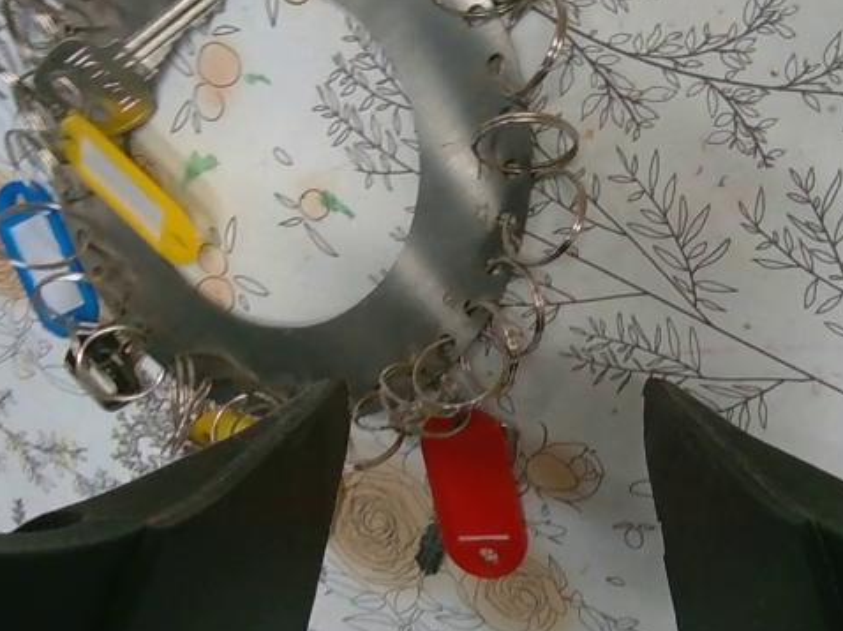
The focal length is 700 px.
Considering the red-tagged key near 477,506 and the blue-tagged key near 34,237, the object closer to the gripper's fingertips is the red-tagged key.
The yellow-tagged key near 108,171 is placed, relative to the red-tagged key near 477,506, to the left in this shot.
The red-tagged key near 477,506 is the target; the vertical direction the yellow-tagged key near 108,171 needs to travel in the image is down.
